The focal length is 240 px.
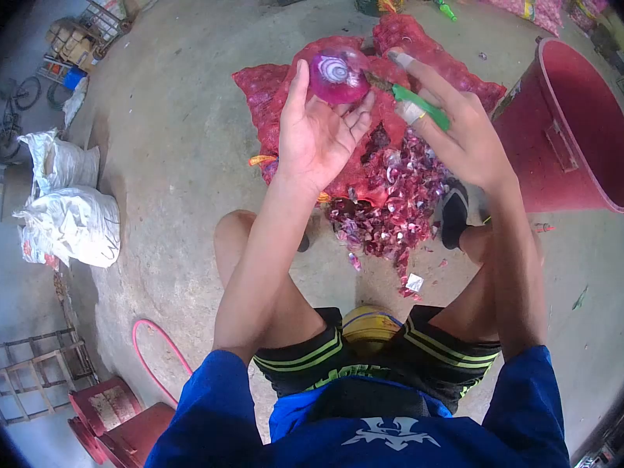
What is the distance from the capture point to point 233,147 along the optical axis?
92.6cm

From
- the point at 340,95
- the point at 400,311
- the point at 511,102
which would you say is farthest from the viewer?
the point at 400,311

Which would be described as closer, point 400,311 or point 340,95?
point 340,95

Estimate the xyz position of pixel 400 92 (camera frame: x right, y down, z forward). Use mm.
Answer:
(87, -143, 200)

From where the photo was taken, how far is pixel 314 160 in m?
0.258

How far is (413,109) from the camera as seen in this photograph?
19.7cm

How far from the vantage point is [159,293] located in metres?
1.017

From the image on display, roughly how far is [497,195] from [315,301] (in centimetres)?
73.9

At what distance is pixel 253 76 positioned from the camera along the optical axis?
0.737 meters

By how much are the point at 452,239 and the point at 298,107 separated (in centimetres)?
69.4

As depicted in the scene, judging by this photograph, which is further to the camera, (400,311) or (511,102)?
(400,311)

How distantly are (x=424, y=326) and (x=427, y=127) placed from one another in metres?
0.368

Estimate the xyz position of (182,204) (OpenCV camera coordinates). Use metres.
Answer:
(-0.580, -0.132, 0.965)

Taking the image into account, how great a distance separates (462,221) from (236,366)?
0.737 metres

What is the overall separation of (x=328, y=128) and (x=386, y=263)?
1.954 feet

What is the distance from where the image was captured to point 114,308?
1.117 metres

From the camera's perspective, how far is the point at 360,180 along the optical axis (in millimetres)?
695

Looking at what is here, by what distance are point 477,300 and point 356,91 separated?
0.335m

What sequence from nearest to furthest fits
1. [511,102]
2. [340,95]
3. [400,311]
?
[340,95], [511,102], [400,311]

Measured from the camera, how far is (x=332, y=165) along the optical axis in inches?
10.71

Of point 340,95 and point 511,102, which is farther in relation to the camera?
point 511,102

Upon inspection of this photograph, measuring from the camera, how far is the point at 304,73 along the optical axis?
206 millimetres

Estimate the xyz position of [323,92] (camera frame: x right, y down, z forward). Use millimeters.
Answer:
(11, -150, 225)
